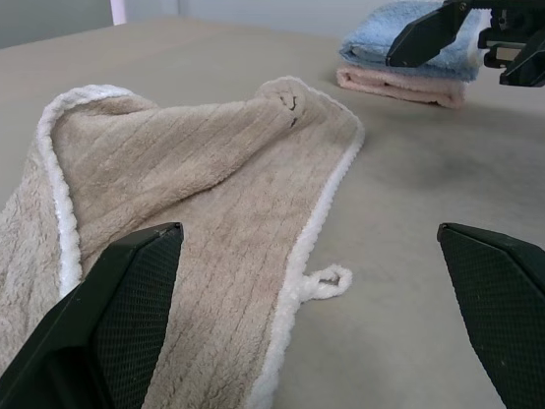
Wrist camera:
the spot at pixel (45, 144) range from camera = 8.5 inches
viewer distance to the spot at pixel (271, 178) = 11.1 inches
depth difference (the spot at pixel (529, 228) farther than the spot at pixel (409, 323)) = 2.5 inches
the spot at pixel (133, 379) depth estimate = 2.8 inches
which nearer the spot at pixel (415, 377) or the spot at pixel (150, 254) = the spot at pixel (150, 254)
